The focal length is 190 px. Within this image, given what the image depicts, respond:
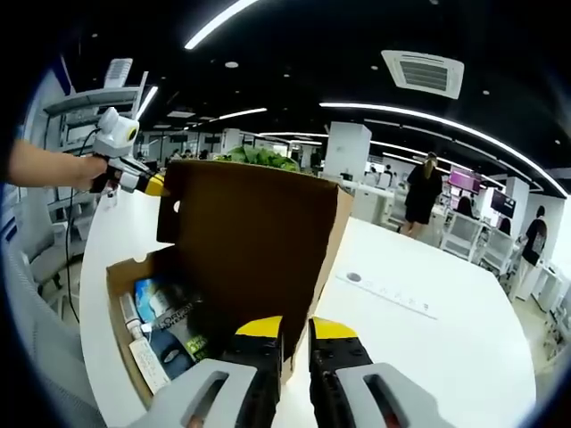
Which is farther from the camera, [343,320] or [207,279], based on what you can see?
[343,320]

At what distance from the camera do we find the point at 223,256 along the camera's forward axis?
0.225m

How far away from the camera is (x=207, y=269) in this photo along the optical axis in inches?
9.87

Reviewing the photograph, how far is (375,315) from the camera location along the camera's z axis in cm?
33.4

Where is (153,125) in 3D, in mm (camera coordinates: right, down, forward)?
(-4684, -3469, 4293)

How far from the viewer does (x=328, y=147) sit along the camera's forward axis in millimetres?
5184

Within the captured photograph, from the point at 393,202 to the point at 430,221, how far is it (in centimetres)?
71.6

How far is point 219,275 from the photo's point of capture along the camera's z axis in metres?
0.234

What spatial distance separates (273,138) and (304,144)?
104.8 cm

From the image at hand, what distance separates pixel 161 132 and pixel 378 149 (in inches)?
290.16

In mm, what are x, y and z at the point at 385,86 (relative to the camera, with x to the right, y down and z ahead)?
(1588, -2467, 2269)

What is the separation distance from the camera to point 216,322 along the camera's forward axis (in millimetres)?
211

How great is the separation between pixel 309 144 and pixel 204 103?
3.477 metres

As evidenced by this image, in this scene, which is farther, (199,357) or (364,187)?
(364,187)

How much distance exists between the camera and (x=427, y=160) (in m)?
2.012

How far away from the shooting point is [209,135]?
548.4 cm

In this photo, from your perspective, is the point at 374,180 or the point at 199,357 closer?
the point at 199,357
